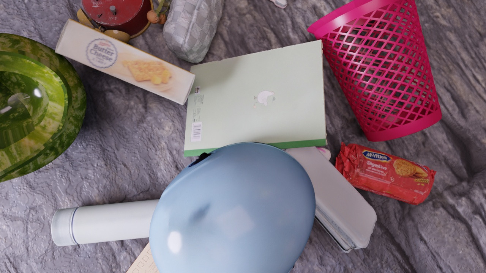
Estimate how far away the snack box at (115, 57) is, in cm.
58.7
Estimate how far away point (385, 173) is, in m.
0.59
